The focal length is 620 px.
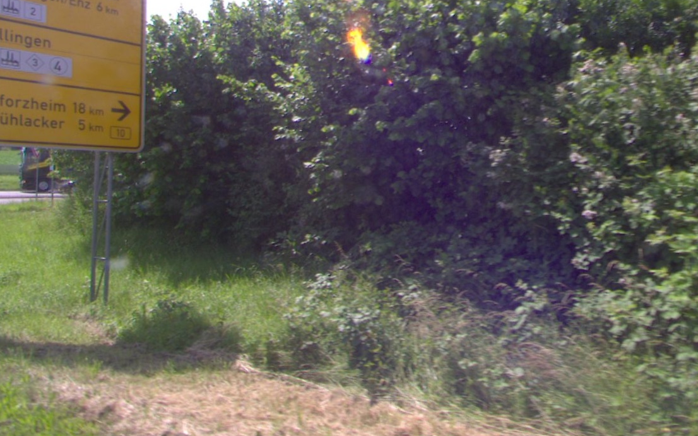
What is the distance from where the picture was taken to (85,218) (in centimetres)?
1638

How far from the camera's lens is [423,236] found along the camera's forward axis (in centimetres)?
813

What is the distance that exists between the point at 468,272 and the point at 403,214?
9.91 feet

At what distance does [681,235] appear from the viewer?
16.6 ft

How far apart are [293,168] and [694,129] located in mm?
7147

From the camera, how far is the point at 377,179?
994 cm

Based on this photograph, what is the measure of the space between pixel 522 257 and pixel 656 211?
2.22 metres

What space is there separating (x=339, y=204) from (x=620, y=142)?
386cm

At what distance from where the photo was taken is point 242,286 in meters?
9.08

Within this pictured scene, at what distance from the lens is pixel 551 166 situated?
6.50 m

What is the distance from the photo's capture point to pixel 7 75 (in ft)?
27.4

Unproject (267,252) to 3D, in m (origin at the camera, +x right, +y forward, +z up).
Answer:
(-1.19, 9.63, -0.48)

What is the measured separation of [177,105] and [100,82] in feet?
6.48

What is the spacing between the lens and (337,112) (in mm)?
9506

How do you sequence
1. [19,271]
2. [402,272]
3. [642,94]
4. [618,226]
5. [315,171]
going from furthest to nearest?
[19,271] → [315,171] → [402,272] → [642,94] → [618,226]

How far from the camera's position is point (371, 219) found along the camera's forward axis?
1077cm

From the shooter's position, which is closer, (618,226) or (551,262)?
(618,226)

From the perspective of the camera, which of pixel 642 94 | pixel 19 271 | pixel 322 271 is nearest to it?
pixel 642 94

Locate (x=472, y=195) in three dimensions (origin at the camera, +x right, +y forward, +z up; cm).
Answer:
(158, 779, 28)

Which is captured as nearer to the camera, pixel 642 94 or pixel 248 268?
pixel 642 94

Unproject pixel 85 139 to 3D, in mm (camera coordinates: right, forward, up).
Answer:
(-3590, 9057, 1062)

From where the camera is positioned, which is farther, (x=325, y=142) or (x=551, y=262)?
(x=325, y=142)

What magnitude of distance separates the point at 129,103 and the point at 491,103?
208 inches
